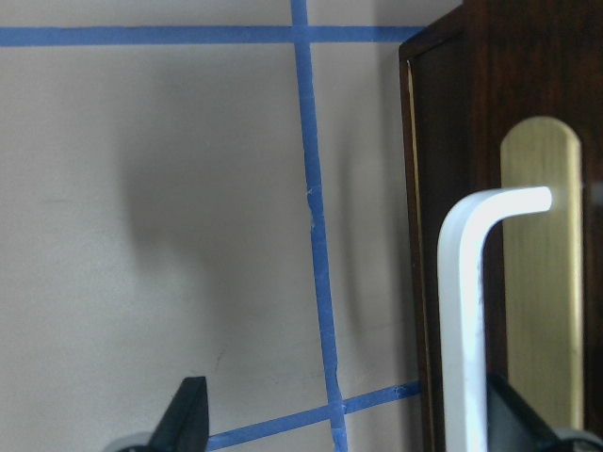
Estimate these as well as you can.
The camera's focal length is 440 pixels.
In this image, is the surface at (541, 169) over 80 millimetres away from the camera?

Yes.

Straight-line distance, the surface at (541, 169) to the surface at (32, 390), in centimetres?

28.5 centimetres.

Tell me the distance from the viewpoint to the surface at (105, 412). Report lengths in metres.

0.264 metres.

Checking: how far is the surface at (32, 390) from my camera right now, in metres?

0.251 metres.

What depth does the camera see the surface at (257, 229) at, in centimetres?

27.5 centimetres.

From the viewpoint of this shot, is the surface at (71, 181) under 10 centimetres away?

No.

